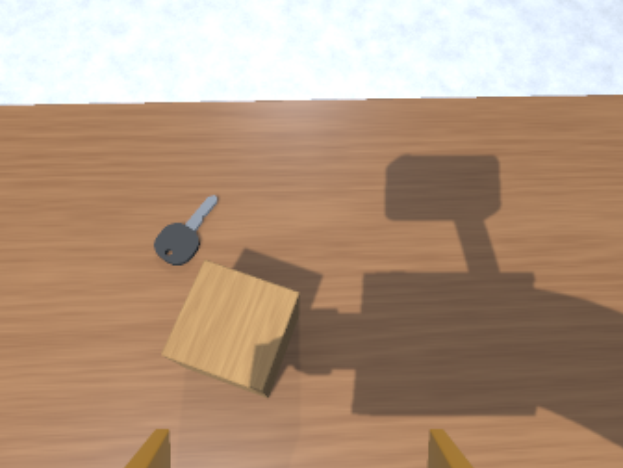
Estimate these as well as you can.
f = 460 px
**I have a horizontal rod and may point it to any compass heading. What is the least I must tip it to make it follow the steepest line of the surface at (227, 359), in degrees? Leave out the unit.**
0

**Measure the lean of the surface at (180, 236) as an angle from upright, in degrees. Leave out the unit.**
90

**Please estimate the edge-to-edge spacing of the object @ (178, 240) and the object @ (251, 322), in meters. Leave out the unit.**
0.024

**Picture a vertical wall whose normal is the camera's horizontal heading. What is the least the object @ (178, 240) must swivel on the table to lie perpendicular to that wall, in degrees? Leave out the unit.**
30

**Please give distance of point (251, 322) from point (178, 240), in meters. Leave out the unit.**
0.084

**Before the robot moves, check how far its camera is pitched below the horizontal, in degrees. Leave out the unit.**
66

